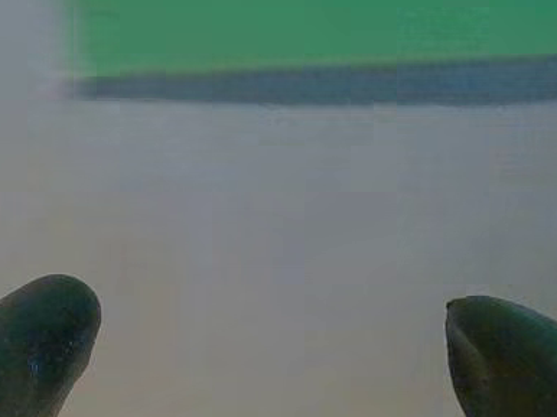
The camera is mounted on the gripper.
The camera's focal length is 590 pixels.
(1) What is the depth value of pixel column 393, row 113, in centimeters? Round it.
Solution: 35 centimeters
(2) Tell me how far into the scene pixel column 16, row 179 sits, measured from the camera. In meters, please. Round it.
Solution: 0.32 meters
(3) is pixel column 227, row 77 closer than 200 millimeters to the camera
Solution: no
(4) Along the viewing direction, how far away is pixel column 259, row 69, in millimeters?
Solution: 306 millimeters
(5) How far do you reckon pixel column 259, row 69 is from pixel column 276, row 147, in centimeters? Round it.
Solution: 6 centimeters
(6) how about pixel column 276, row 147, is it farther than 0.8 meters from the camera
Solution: no
